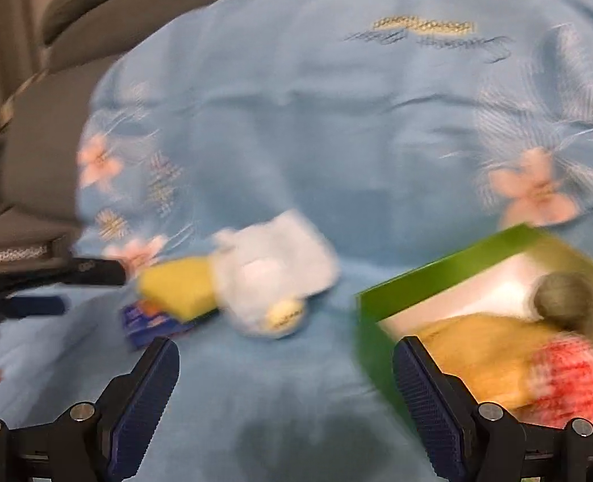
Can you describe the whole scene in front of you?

A light blue cloth with orange-pink flowers is draped over what looks like dark, cushioned furniture. A white object, a yellow object and a small dark blue item lie together on the cloth, and to the right is an open green box holding yellow, red and dark greyish things. Black gripper fingers show at the lower edge, and the view is rather blurry.

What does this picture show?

It shows a blurry wrist-camera view of a few colourful objects on a flowered blue cloth beside an open green box with more objects inside.

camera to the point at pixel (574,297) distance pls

about 15.1 cm

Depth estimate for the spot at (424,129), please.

about 30.8 cm

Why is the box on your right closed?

It isn't closed; it's open.

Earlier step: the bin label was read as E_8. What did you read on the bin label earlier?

The bin label read E_8.

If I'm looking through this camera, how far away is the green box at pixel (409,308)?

about 25.6 cm

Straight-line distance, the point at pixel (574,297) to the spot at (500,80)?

about 22.0 cm

